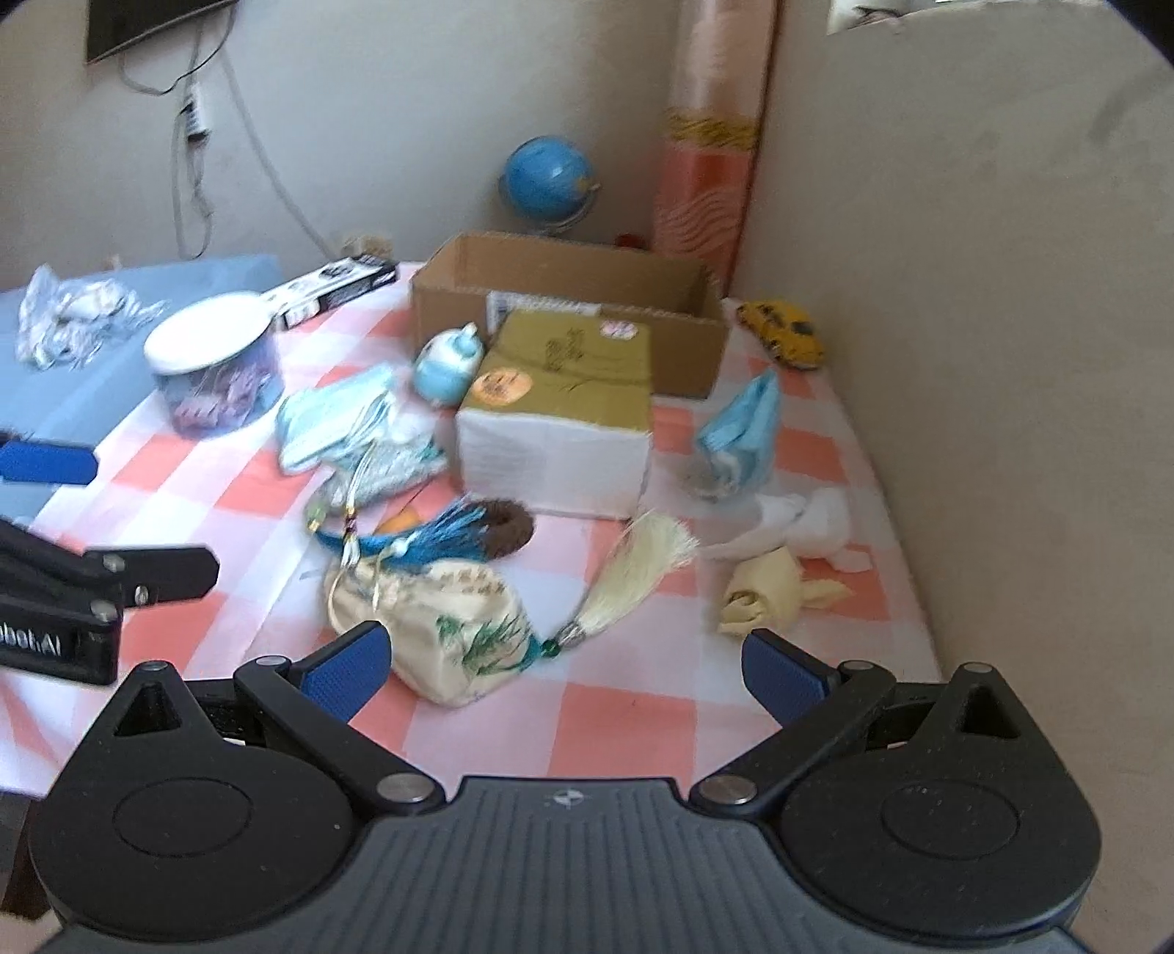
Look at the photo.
Operator: Is the pixel column number of the yellow toy car higher than that of the image's centre column?
Robot: yes
Operator: First claim: the yellow toy car is closer to the camera than the cream tassel. Second claim: the cream tassel is closer to the camera than the yellow toy car. Which should be accepted, the first claim or the second claim?
Robot: the second claim
Operator: If they were matching objects, which would take up more pixels in this wrist-camera shot, the yellow toy car or the cream tassel?
Robot: the cream tassel
Operator: If you cut the photo in half but wanted to keep the yellow toy car, which half would you throw away, left or right?
Robot: left
